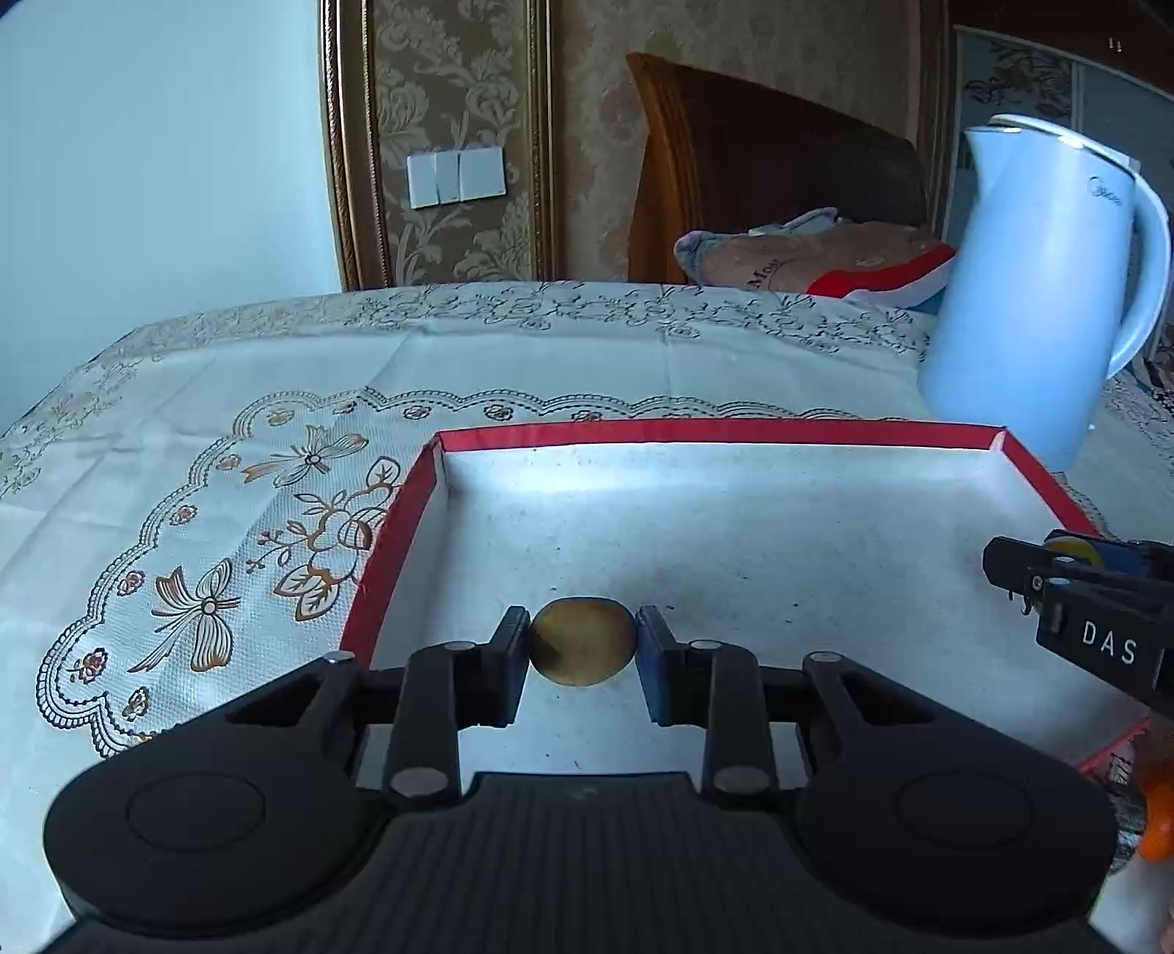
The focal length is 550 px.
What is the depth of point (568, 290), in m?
0.516
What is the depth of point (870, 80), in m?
1.460
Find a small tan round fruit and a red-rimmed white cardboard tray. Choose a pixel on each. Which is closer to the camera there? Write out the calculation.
Small tan round fruit: pixel (580, 637), depth ~ 14.0 cm
Red-rimmed white cardboard tray: pixel (784, 541), depth ~ 23.0 cm
Compare the depths: 14.0 < 23.0
Answer: small tan round fruit
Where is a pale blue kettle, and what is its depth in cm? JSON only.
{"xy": [1029, 339], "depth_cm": 25.7}
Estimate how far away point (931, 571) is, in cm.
21.1
